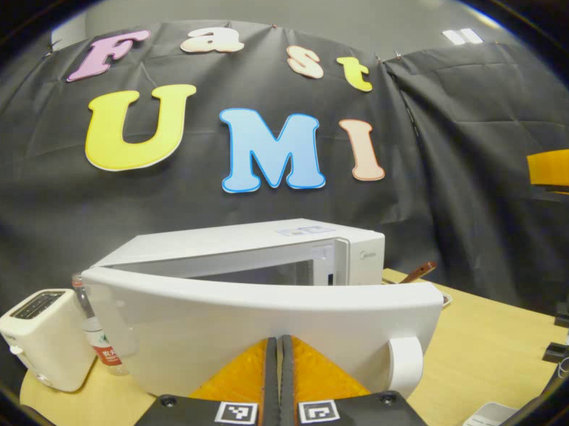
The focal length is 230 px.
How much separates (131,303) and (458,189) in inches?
48.29

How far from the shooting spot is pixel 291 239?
0.335m

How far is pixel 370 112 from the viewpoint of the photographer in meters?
0.990

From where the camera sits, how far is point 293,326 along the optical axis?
0.445 ft

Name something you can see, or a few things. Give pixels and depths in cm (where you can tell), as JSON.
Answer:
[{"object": "clear bottle", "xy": [94, 327]}, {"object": "swung-out microwave door", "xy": [264, 325], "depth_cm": 13.7}, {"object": "white toaster", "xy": [47, 337]}]

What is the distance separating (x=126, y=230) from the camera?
1.645 feet

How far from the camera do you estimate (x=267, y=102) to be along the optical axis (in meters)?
0.735

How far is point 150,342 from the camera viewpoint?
0.494ft

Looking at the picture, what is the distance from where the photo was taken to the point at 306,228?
1.434 ft

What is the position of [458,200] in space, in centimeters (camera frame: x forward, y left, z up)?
(86.7, -82.8, 9.4)

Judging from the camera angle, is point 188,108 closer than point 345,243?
No

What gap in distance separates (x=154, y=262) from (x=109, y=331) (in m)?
0.109

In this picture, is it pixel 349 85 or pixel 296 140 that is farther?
pixel 349 85

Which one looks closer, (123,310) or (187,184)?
(123,310)

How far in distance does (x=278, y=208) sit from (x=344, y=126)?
0.514 metres

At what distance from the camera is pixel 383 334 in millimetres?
130

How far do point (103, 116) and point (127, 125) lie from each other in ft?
0.326

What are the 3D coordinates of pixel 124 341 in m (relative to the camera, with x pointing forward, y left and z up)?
(0.155, 0.164, -0.144)
